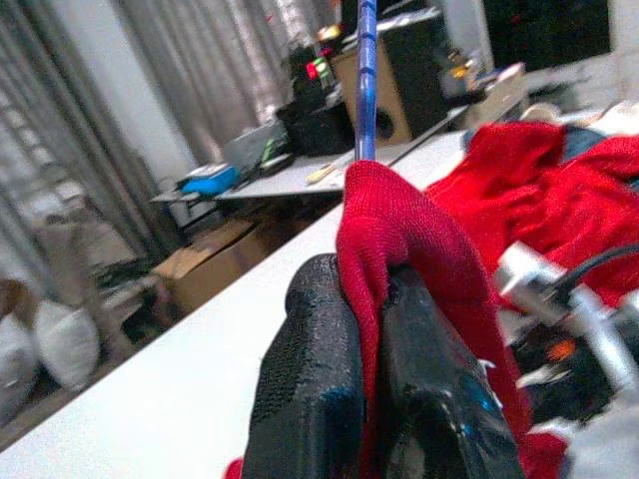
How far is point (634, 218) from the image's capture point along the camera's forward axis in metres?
0.405

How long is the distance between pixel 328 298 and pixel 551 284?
224 millimetres

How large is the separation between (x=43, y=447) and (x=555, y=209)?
760 mm

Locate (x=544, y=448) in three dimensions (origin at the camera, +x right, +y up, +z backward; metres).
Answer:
(0.168, -0.159, -0.300)

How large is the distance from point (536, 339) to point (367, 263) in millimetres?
248

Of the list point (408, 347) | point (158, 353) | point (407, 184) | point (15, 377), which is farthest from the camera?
point (15, 377)

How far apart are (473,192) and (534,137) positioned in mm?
95

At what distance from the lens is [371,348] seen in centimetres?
6.5

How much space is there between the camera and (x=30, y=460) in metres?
0.573

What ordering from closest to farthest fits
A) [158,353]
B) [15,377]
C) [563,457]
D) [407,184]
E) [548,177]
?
[407,184], [563,457], [548,177], [158,353], [15,377]

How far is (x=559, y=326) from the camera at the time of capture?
0.833ft

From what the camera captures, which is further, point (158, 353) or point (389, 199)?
point (158, 353)

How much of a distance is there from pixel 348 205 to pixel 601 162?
0.535 meters

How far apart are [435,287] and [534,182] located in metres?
0.445

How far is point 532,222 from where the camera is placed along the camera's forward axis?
0.440 metres

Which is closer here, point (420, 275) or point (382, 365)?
point (382, 365)

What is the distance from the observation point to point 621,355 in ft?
0.752

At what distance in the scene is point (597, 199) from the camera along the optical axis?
43.1 centimetres

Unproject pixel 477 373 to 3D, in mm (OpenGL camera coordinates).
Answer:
(23, -20, -60)

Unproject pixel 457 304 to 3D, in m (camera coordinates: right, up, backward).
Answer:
(0.034, -0.017, -0.101)

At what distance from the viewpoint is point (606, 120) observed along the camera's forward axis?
26.35 inches

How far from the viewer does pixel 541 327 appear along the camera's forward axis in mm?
265

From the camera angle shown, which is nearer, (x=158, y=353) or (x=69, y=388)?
(x=158, y=353)
